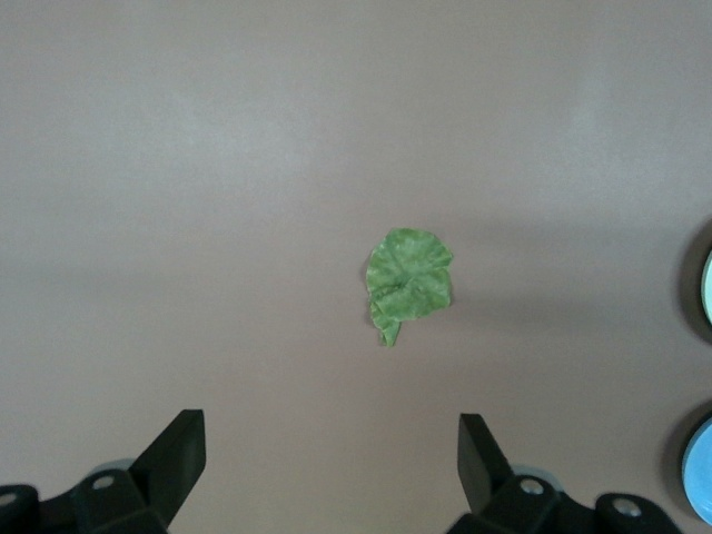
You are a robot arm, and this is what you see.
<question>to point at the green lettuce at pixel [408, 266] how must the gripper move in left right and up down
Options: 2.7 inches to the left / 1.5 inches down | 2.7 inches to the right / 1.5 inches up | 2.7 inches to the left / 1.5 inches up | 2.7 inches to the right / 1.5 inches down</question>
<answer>2.7 inches to the right / 1.5 inches up</answer>
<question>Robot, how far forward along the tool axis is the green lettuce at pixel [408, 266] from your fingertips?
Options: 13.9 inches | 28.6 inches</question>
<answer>13.9 inches</answer>
